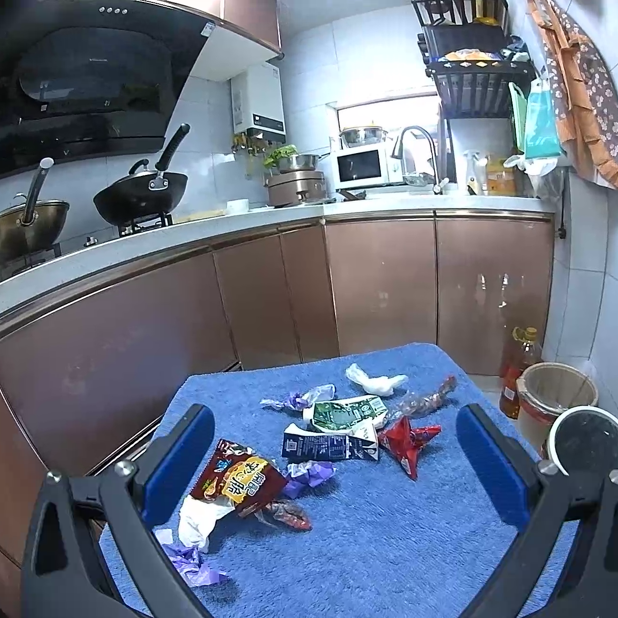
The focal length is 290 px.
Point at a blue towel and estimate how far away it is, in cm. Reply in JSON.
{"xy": [391, 545], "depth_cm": 23.4}
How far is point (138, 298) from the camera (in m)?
0.483
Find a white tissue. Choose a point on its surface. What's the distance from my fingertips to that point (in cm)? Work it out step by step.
Where the fingertips would meet: at (335, 395), depth ≈ 13.1 cm
White tissue: at (383, 385), depth ≈ 48.1 cm
Forward = object depth - fingertip depth = 48.1 - 13.1 = 35.0 cm
Right of the fingertips ≈ 8.1 cm
Down from the fingertips ≈ 7.7 cm
Total distance = √(forward² + right² + down²) = √(35.0² + 8.1² + 7.7²) = 36.7 cm
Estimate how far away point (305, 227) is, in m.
1.039
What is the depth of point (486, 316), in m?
1.014
